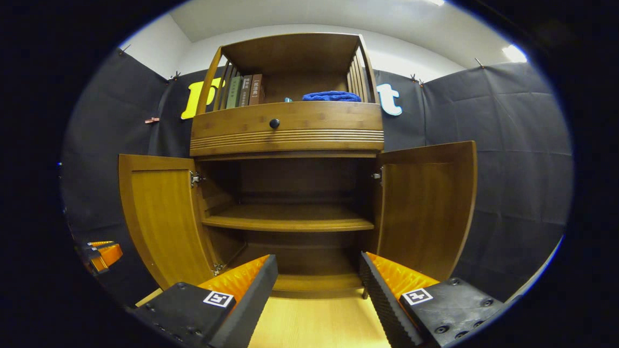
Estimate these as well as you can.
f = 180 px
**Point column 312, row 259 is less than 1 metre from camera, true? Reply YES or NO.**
YES

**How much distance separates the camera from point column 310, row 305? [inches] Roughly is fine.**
19 inches

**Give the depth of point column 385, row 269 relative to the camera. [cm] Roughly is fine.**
10 centimetres

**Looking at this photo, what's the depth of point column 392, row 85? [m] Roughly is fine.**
1.02 metres

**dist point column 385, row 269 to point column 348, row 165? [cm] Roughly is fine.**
75 centimetres

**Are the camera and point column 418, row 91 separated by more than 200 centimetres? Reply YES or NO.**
NO

